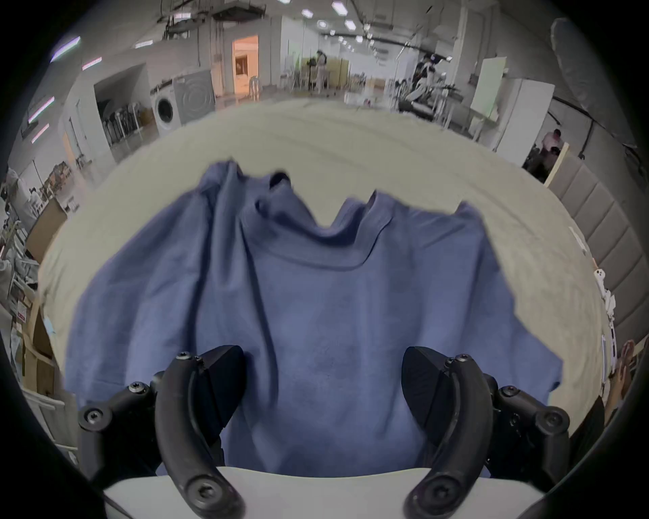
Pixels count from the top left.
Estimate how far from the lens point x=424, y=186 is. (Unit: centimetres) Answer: About 23.4 cm.
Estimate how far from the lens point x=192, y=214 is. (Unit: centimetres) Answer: About 16.7 cm.
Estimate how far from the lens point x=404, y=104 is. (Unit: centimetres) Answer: About 260.1 cm.
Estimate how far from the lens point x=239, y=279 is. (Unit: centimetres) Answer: About 14.6 cm.
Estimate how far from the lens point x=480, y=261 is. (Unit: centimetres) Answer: About 17.1 cm.
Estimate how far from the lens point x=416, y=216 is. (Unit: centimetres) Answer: About 19.9 cm.
